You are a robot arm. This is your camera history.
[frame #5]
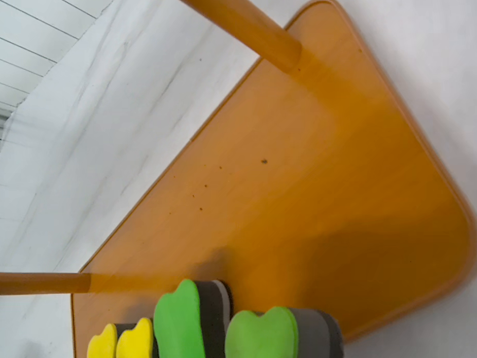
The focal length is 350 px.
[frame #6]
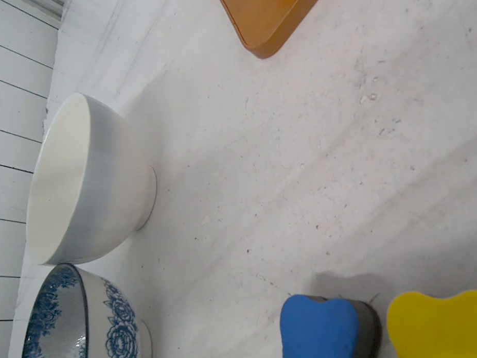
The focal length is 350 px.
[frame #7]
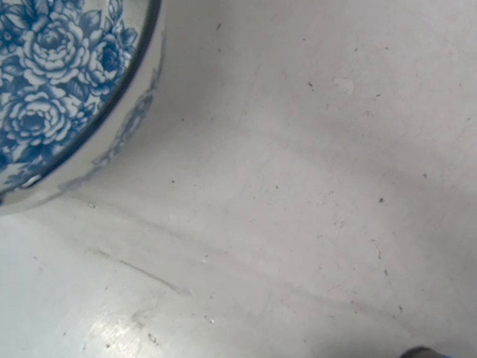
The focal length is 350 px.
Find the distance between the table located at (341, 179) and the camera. roughly 13.2 cm
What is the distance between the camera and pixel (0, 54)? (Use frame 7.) roughly 14.8 cm
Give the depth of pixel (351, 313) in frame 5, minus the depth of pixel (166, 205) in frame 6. -15.3 cm
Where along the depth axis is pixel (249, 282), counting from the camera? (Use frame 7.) roughly 12.7 cm
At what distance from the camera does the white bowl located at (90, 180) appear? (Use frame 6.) roughly 23.4 cm
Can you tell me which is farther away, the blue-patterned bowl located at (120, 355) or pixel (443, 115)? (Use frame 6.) the blue-patterned bowl located at (120, 355)
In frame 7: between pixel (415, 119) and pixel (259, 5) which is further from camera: pixel (259, 5)
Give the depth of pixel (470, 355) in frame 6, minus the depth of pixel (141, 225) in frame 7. -5.0 cm
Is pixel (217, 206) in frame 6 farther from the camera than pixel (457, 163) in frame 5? yes
